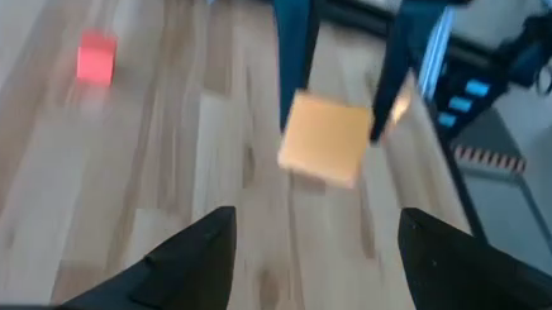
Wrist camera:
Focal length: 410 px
The point at <348, 203> is further than the point at <157, 161> by how much? No need to be exact. Answer: 5 centimetres
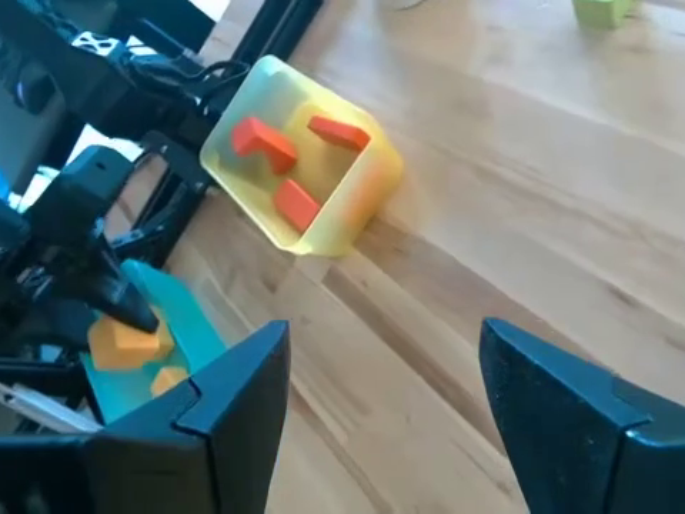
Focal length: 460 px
The point at <207, 330> is further than the point at <343, 319> by how much? No need to be exact. Answer: 8 centimetres
